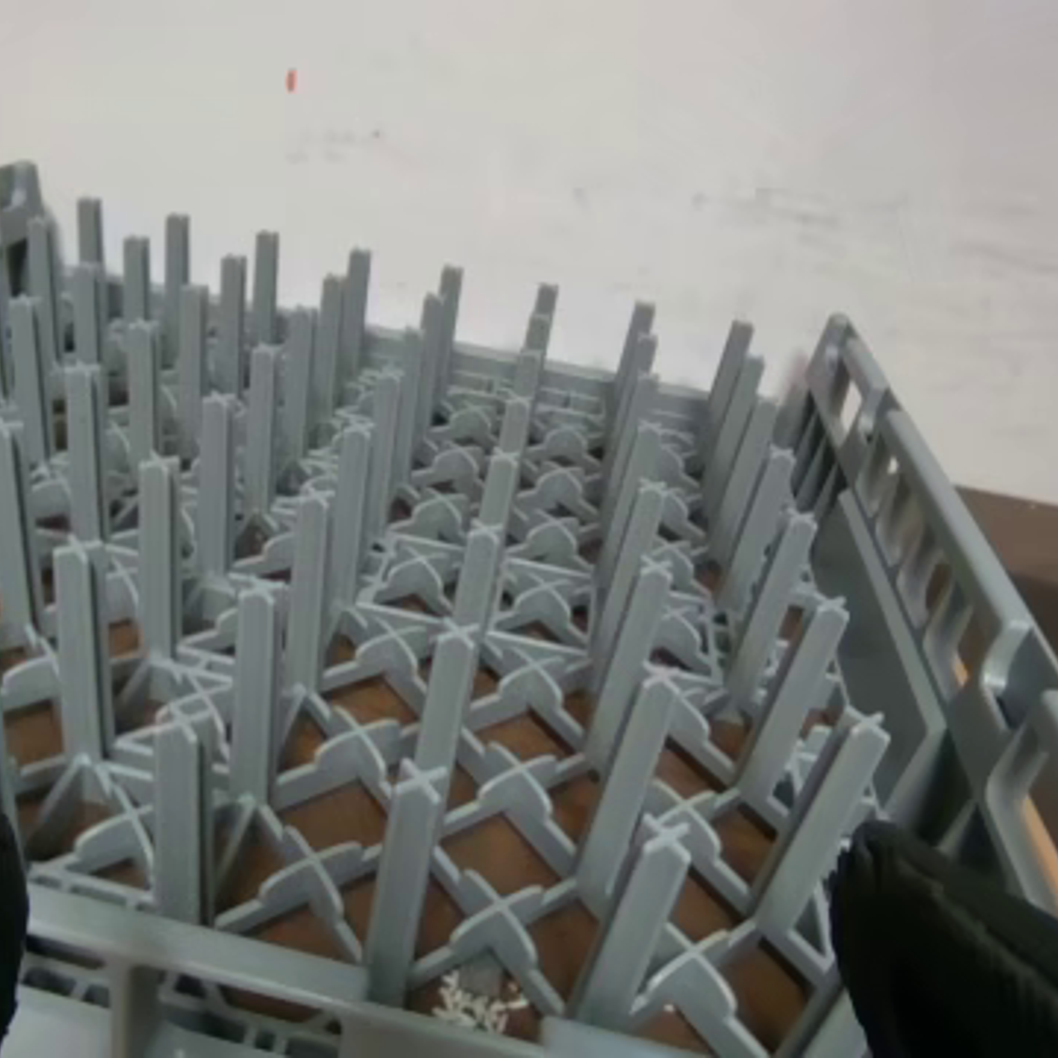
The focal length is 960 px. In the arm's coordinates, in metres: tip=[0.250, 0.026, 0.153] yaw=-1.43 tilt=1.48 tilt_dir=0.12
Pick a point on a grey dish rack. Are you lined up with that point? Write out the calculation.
Grey dish rack: at (553, 618)
Going straight down, the gripper lands: below the image
Error right in the image ≈ 0.072 m
Error up in the image ≈ 0.251 m
Image right, in the arm's axes = (cos(yaw), sin(yaw)) = (cos(-1.43), sin(-1.43)) = (0.140, -0.990)
Image up, in the arm's axes = (-sin(yaw), cos(yaw)) = (0.990, 0.140)
Move = error right × image right + error up × image up = 0.072 × (0.140, -0.990) + 0.251 × (0.990, 0.140) = (0.259, -0.036) m
Goal = tip + move = (0.250, 0.026) + (0.259, -0.036) = (0.509, -0.010) m
Distance to move = √(0.259² + (-0.036)²) = 0.261 m
Lined up (within 0.02 m)? 0.261 ≥ 0.02, so no
